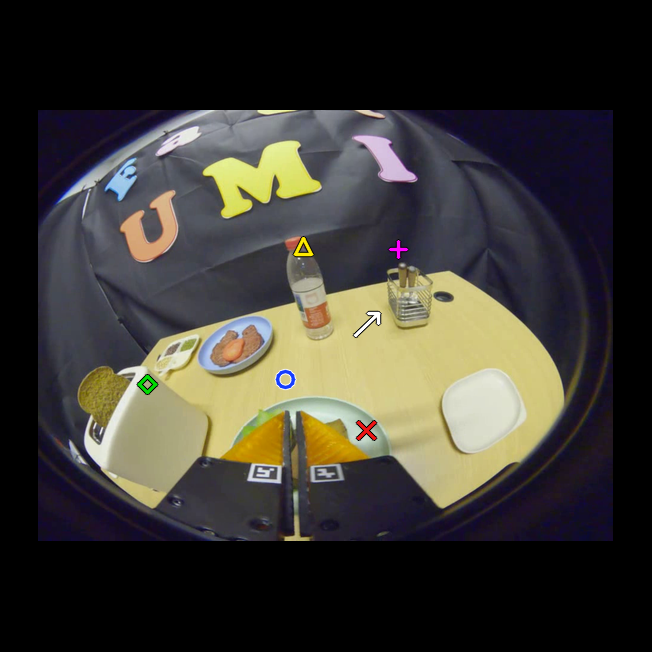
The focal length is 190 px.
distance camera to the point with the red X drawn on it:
207 mm
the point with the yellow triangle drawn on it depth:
305 mm
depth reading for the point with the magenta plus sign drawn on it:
644 mm
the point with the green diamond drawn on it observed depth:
149 mm
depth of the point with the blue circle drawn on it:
332 mm
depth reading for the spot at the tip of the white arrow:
469 mm
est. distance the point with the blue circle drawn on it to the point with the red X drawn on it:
183 mm
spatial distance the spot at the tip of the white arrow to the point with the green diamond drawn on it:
488 mm
